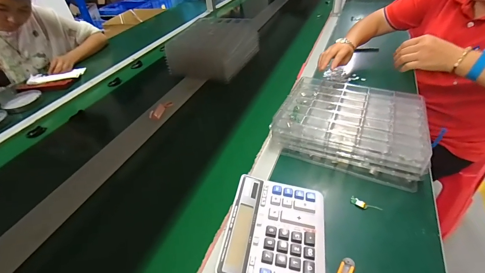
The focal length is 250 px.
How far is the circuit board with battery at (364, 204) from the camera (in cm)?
46.4
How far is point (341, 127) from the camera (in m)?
0.55
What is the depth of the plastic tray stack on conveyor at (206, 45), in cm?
92.9
